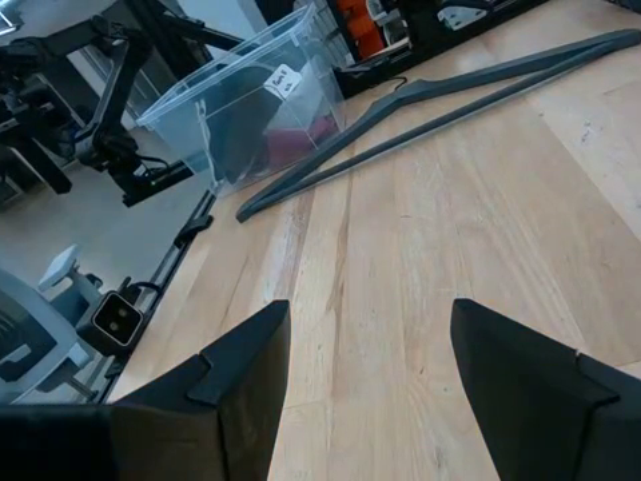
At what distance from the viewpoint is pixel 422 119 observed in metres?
0.50

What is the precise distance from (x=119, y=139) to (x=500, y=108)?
695mm

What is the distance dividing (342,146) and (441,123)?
0.14m

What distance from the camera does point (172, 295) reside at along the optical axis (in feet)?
1.56

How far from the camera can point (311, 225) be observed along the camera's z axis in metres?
0.44

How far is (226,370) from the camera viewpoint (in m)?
0.07

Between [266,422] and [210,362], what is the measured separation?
19 mm

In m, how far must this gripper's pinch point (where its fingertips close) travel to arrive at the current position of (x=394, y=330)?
0.17

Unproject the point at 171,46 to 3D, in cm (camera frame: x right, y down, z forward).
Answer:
(-23.4, -30.6, 68.0)

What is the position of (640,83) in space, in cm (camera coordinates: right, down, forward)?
(25.6, -12.6, 33.8)

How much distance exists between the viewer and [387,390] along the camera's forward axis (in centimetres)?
24.0

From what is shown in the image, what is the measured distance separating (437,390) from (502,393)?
0.513ft

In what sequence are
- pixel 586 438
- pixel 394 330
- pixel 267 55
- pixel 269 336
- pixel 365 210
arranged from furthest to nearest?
pixel 267 55, pixel 365 210, pixel 394 330, pixel 269 336, pixel 586 438

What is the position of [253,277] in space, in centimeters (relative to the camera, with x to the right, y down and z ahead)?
(-6.5, 3.5, 41.5)

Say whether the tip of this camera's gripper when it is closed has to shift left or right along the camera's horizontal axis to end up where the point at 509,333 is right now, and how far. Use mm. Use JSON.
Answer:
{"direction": "right", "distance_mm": 24}

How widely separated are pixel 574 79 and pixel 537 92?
33 mm

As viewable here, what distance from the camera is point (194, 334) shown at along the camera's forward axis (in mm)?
391

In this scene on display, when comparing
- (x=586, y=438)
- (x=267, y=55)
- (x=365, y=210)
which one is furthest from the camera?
(x=267, y=55)

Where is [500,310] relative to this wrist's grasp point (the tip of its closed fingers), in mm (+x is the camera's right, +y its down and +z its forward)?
(90, 21, 134)

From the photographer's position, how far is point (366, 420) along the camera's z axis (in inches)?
9.15

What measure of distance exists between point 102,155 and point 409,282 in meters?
0.72

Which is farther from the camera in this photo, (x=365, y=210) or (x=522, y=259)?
(x=365, y=210)

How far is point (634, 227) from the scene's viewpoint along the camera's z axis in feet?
0.78

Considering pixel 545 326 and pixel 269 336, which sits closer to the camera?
pixel 269 336

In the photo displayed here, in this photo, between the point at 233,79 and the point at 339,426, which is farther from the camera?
the point at 233,79

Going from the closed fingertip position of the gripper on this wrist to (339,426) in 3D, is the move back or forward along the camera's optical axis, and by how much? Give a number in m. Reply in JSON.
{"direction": "forward", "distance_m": 0.128}

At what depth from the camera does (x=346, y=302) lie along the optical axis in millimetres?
317
